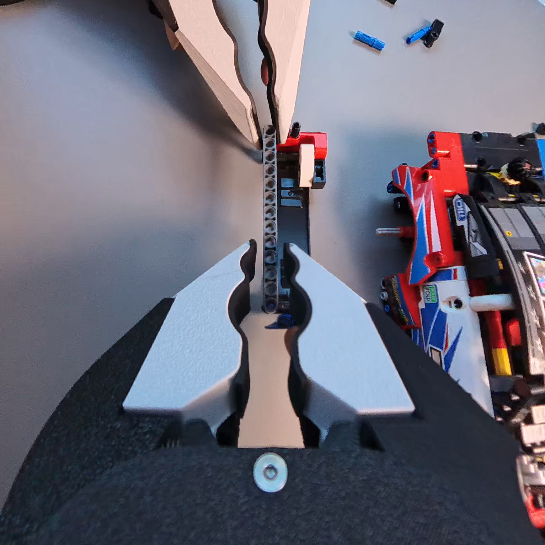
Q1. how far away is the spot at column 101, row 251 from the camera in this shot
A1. ~16.6 cm.

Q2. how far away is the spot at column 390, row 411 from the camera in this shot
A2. ~6.3 cm.

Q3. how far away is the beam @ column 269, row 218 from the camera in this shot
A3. ~14.5 cm.

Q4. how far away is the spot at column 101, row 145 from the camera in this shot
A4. ~17.5 cm.

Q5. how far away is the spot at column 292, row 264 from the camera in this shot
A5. ~11.9 cm.

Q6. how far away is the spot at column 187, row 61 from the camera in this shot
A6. ~19.5 cm.

